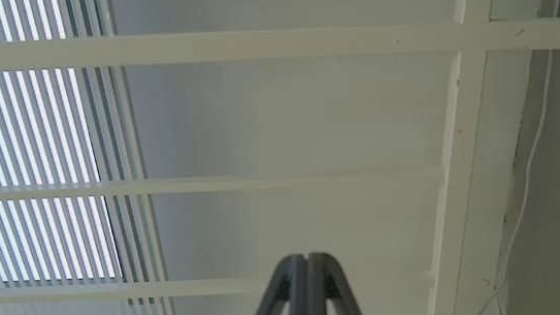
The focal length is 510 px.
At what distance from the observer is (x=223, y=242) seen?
0.945 m

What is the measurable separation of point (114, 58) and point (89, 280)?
465 mm

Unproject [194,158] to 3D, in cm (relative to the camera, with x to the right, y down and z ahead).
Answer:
(-14.0, 0.4, 83.9)

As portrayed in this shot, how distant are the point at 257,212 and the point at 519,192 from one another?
1.492 ft

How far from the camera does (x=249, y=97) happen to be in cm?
82.7

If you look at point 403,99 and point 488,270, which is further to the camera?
point 488,270

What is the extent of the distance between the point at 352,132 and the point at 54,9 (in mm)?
479

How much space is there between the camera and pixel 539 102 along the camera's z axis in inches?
29.79

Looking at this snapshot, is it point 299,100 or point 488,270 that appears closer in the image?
point 299,100

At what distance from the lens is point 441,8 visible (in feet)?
2.409

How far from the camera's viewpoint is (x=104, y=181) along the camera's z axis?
84.9 cm

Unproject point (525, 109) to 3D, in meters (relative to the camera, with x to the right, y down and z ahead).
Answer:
(0.391, -0.075, 0.804)

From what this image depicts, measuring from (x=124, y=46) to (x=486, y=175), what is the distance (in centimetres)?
63.7

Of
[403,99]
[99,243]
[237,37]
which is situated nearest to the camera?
[237,37]

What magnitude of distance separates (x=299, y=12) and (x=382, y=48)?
0.158 meters

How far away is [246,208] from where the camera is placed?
0.932 m

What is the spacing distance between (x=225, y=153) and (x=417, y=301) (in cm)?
45.4

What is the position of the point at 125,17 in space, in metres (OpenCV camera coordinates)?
(-0.219, -0.197, 0.751)

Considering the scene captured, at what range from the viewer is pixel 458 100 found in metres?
0.686

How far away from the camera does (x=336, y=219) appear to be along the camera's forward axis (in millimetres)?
901

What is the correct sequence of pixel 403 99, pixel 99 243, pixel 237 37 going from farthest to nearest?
pixel 99 243 > pixel 403 99 > pixel 237 37

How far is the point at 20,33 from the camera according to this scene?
31.00 inches

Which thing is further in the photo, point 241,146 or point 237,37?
point 241,146
